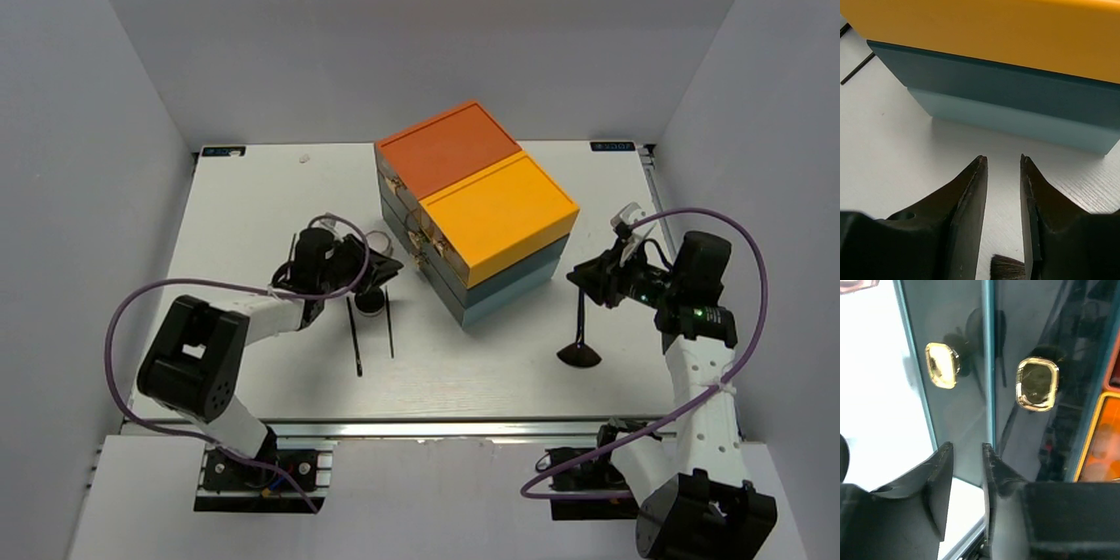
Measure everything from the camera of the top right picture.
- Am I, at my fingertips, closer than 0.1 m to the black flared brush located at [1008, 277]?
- No.
